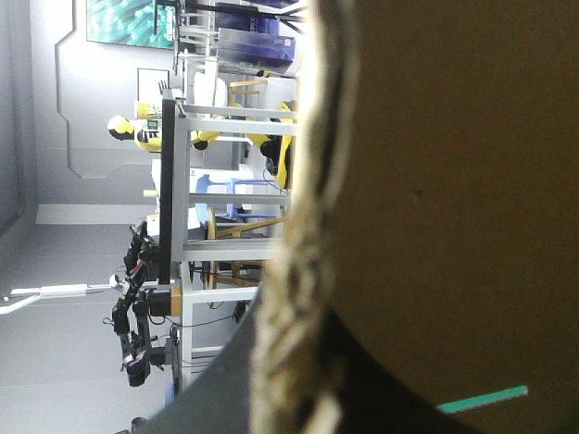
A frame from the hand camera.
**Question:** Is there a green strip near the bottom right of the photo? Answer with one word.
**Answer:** Yes

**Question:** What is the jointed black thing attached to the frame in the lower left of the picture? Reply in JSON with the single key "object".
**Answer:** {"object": "robot arm"}

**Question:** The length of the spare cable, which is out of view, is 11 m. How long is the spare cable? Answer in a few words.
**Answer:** 11 m long

**Question:** Depth estimate for the grey panelled wall @ 46,131, please. I need it in m. Answer in JSON.
**Answer:** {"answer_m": 5.15}

**Question:** If you stretched a string from the spot at 65,46 straight to the grey panelled wall @ 46,131, how long would it be (m)? Answer in JSON.
**Answer:** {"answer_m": 0.98}

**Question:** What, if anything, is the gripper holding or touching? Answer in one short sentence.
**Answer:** It isn't clear from the photo whether the gripper is holding or touching anything.

